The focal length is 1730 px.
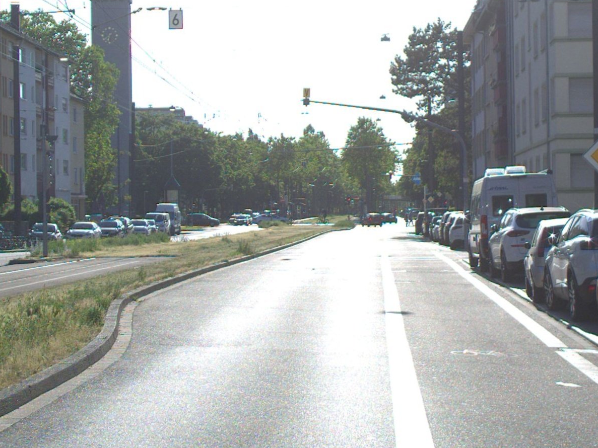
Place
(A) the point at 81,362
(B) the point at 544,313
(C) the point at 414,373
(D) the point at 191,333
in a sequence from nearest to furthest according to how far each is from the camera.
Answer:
(A) the point at 81,362, (C) the point at 414,373, (D) the point at 191,333, (B) the point at 544,313

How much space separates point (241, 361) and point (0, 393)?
481cm

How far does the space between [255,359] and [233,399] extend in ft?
12.1

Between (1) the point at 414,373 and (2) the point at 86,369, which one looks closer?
(2) the point at 86,369

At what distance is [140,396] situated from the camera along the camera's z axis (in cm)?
1421

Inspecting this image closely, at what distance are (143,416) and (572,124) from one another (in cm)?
6032

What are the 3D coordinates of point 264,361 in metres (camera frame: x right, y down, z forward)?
(-0.36, 1.41, 17.80)

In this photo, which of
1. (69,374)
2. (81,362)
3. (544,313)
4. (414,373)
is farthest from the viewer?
(544,313)

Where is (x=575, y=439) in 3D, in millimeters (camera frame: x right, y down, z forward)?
(1969, 1526, 12385)

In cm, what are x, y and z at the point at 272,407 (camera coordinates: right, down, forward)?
(-21, 145, 1371)

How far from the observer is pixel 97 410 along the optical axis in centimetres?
1322

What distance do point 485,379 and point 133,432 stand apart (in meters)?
5.67

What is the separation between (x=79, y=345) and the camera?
17466 millimetres

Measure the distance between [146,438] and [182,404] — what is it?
210 centimetres

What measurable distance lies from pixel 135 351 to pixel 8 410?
622 cm

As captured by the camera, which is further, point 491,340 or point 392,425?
point 491,340

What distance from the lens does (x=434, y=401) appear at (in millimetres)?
14567

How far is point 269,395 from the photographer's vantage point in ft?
47.7

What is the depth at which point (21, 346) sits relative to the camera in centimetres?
1575

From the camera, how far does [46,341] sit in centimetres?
1736

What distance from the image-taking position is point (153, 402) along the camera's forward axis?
1382 cm

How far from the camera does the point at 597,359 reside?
785 inches

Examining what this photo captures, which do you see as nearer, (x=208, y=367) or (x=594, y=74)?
(x=208, y=367)
